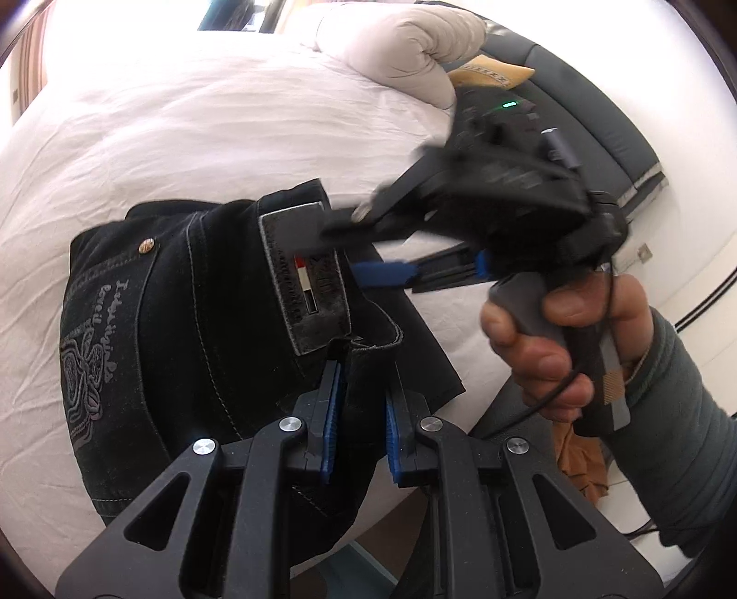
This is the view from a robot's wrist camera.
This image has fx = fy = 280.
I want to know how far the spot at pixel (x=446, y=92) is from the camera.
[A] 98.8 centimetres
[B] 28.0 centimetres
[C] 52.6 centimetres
[A] 98.8 centimetres

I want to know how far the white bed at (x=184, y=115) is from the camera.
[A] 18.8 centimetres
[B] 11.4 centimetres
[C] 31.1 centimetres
[C] 31.1 centimetres

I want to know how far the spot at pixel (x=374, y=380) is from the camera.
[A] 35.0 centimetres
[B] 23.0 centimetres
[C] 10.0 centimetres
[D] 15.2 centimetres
[C] 10.0 centimetres

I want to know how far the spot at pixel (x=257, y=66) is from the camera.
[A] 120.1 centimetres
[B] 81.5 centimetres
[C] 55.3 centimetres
[C] 55.3 centimetres

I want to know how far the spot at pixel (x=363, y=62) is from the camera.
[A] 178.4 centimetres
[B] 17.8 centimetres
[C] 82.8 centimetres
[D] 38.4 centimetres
[C] 82.8 centimetres

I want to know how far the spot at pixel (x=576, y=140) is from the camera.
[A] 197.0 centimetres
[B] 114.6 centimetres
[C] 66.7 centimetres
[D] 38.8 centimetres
[B] 114.6 centimetres

